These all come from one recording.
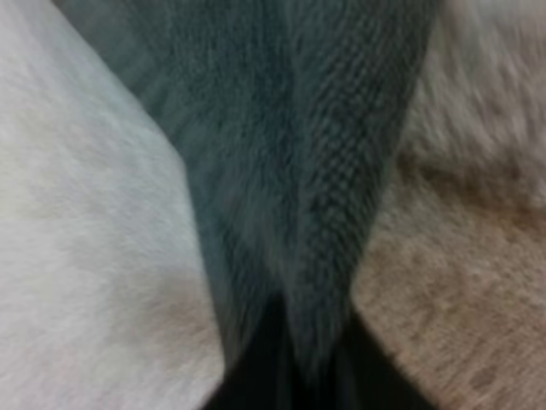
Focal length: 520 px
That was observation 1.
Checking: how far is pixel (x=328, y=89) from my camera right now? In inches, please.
4.5
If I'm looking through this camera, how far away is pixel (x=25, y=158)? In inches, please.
6.4
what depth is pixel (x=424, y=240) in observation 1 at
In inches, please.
5.4
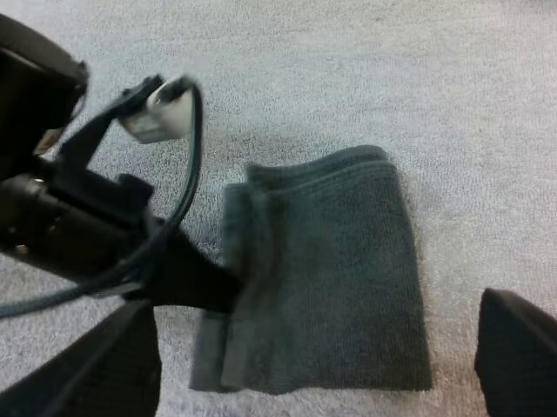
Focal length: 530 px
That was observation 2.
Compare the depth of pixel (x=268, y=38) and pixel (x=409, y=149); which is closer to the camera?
pixel (x=409, y=149)
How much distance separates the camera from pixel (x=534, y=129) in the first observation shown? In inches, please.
5.4
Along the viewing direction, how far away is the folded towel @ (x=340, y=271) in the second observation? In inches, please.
14.1
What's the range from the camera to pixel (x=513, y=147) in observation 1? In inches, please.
5.4
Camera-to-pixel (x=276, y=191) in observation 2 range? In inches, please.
15.5
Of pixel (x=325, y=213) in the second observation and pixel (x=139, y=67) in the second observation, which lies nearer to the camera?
pixel (x=325, y=213) in the second observation
